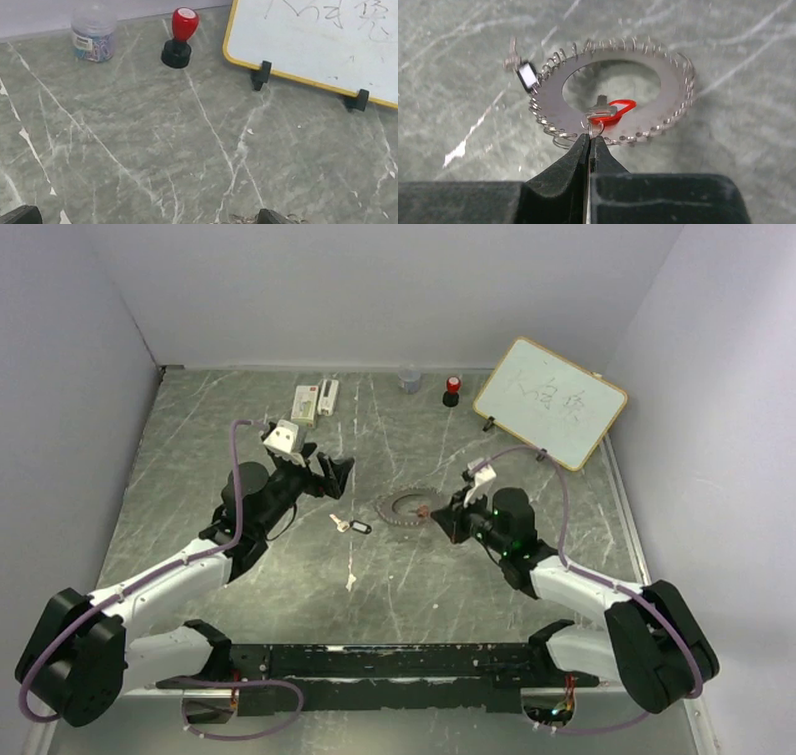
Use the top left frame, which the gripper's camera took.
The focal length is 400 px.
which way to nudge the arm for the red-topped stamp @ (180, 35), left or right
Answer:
Right.
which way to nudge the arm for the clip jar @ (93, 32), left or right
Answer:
Left.
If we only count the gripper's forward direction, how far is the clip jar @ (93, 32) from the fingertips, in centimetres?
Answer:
37.7 centimetres.
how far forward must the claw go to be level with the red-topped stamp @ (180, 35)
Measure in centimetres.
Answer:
39.6 centimetres.
